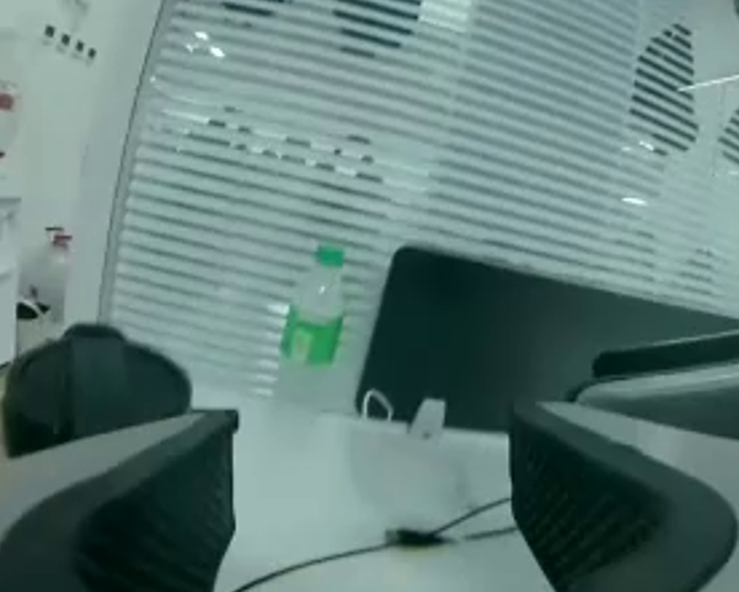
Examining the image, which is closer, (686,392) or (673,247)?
(686,392)

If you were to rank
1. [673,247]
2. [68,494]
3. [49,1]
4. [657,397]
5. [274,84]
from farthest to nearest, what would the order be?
[49,1], [673,247], [274,84], [657,397], [68,494]

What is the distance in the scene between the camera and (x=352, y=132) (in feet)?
1.646

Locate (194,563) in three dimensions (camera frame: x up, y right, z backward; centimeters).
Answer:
(-5.7, -3.5, -7.5)

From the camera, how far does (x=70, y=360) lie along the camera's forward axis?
0.174 metres

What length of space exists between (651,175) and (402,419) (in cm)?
55.8

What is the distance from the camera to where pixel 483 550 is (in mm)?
374

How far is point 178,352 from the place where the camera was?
53.6cm

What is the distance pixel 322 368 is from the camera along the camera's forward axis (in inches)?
17.15

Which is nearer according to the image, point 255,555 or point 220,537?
point 220,537

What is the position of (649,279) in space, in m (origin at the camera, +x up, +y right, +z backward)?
(0.012, 0.475, -0.613)

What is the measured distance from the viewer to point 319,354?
0.426 metres

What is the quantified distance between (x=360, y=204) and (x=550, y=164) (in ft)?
0.964

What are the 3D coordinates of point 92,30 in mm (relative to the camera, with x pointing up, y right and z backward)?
(1334, -1481, -1568)

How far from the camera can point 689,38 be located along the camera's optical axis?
524 millimetres

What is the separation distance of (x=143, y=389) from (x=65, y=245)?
81.94 inches

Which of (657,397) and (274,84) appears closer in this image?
(657,397)

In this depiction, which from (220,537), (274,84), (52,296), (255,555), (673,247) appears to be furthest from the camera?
(52,296)

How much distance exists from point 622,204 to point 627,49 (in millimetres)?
264

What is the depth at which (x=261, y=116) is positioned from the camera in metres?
0.480

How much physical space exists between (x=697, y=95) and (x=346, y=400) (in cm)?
79.2

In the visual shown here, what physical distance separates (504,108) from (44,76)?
2.032m

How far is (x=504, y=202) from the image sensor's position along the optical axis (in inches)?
21.76
